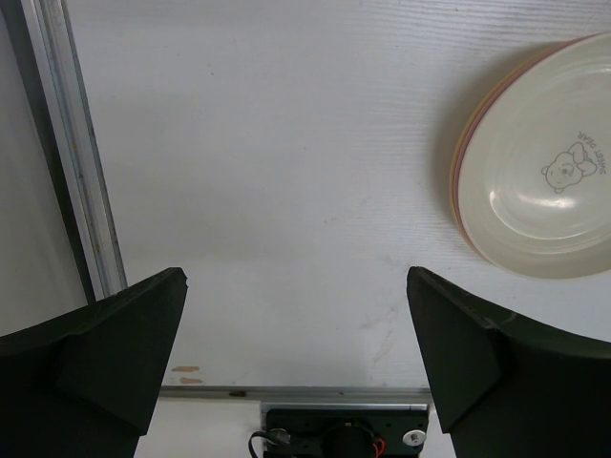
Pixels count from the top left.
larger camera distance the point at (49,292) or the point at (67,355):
The point at (49,292)
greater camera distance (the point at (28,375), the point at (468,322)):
The point at (468,322)
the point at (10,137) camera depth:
326 mm
